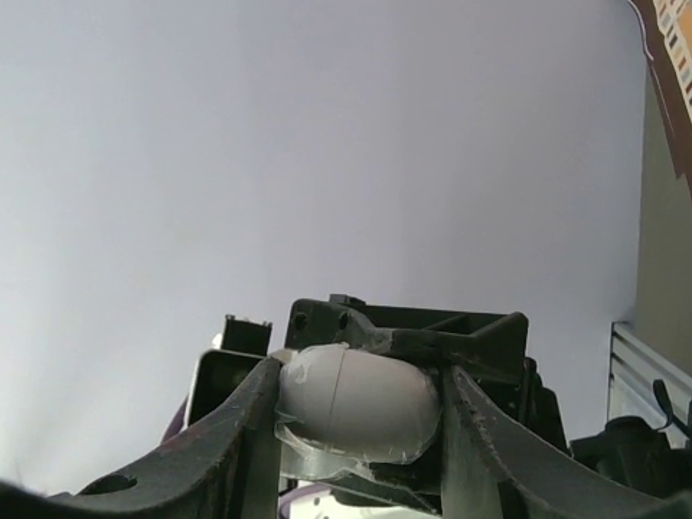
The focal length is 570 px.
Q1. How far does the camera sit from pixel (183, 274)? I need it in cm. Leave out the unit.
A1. 74

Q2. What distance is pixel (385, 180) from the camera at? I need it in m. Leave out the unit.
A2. 0.71

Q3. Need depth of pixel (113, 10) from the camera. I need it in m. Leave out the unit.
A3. 0.69

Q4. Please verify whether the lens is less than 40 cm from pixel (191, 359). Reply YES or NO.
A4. NO.

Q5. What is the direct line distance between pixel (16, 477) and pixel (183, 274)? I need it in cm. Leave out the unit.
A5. 40

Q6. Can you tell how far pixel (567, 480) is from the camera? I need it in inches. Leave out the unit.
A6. 3

